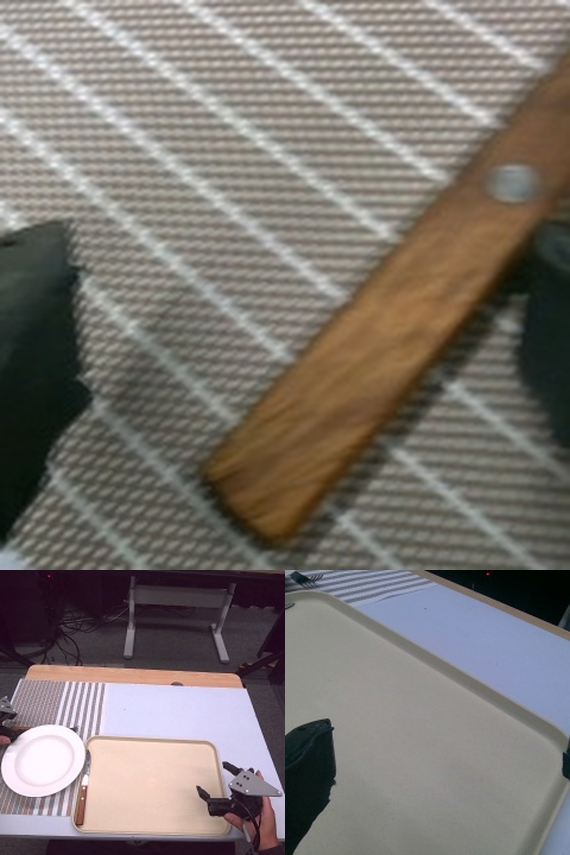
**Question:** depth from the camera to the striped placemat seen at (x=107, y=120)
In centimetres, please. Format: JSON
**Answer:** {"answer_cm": 12.3}

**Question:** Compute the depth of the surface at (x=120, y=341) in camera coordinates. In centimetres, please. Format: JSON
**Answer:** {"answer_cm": 11.2}

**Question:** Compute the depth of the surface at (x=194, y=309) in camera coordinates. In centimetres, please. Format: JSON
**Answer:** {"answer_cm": 11.2}

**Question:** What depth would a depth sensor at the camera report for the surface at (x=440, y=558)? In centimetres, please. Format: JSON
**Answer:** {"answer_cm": 9.8}

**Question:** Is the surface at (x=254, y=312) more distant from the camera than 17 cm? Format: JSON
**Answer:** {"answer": false}

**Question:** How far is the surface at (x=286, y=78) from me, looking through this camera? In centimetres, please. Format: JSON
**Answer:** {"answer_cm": 12.1}

